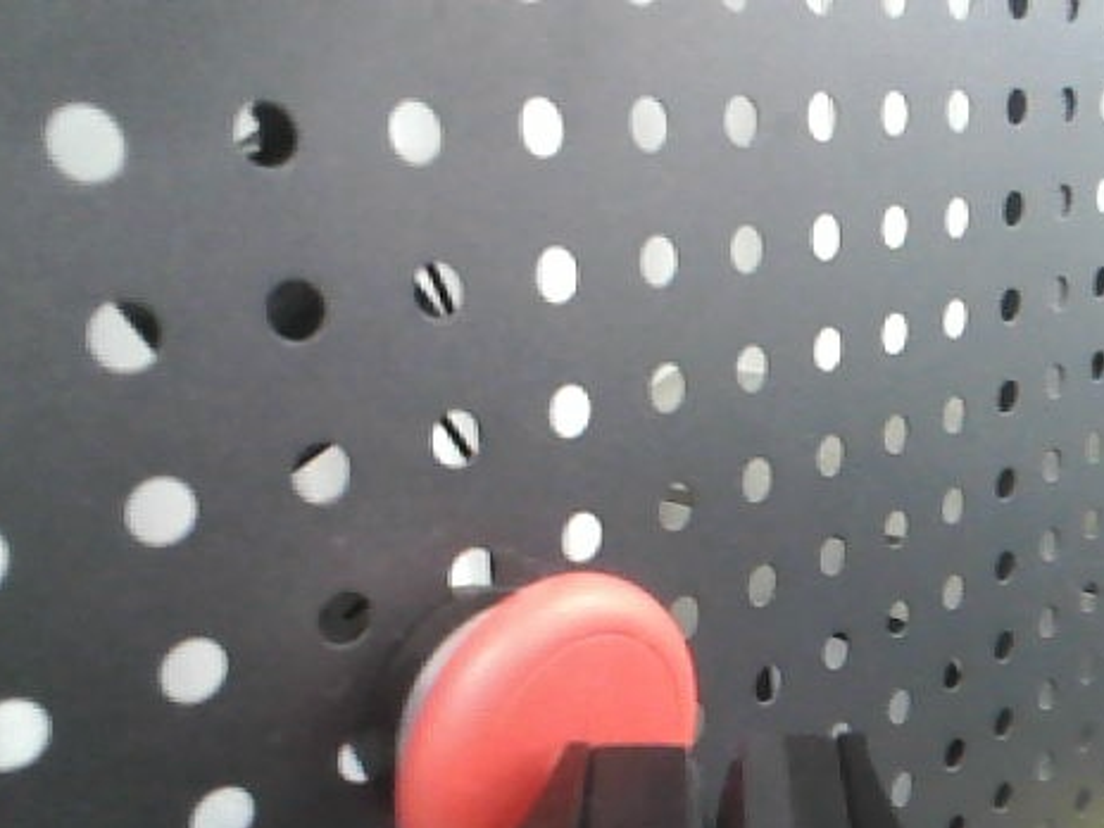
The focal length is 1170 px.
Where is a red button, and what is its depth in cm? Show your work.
Pixel: (541, 714)
Edge pixels: (395, 805), (673, 620)
Size in the image = sqrt((673 - 395)^2 + (805 - 620)^2) = 334 px
Physical size ≈ 3.5 cm
Depth = focal length * physical size / size in the image = 1170 * 3.5 / 334 = 12.3 cm
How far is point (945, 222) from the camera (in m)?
0.190
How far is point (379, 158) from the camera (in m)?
0.122
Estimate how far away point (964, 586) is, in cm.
20.9
